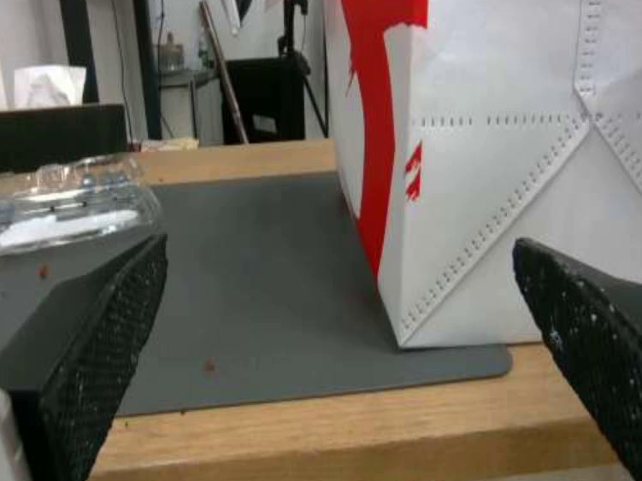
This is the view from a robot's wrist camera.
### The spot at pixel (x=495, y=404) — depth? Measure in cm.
~18.7 cm

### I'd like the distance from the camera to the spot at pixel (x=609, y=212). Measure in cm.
~21.1 cm

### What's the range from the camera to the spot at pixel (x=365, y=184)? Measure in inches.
~10.5 in

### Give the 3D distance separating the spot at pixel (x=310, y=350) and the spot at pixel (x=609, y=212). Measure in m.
~0.162 m

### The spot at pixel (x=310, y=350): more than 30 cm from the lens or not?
no

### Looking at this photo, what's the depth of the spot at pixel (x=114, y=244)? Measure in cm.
~39.4 cm

